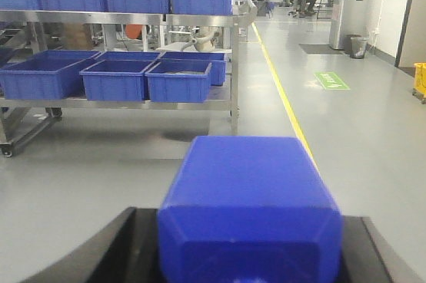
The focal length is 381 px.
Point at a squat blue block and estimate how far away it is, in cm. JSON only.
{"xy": [247, 189], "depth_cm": 9.3}
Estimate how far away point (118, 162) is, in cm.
232.0
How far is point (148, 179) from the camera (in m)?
2.140
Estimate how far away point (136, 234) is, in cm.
9.8
